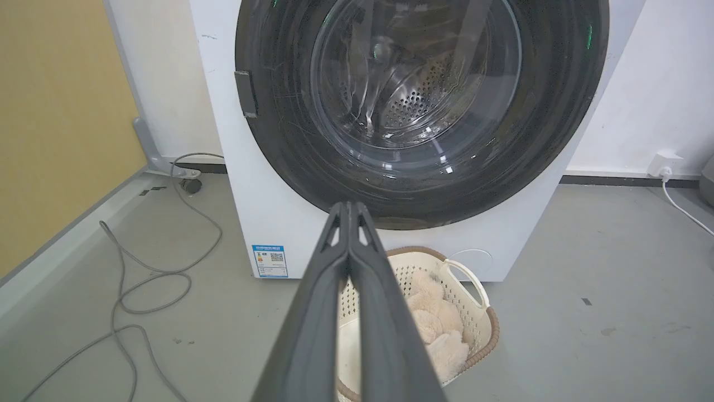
pixel (218,162) vs the washing machine door located at (278,139) farther: pixel (218,162)
lens-to-pixel (158,41) distance (millimeters): 841
pixel (69,101) range from camera (millimeters): 693
line length pixel (158,41) to pixel (112,367) (millimeters): 908
pixel (218,162) → the washing machine door located at (278,139) length (millimeters): 781
